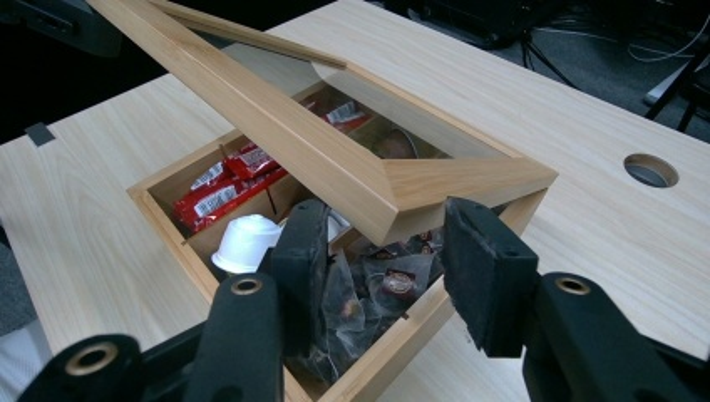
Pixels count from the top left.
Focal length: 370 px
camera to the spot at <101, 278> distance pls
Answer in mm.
Roughly 317 mm

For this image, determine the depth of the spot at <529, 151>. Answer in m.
Roughly 0.399 m

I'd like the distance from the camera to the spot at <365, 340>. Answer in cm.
Roughly 23.6 cm

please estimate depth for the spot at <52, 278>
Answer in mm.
Roughly 317 mm

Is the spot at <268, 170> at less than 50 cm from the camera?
Yep

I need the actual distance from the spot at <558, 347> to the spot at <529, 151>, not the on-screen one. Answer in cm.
Roughly 38.6 cm

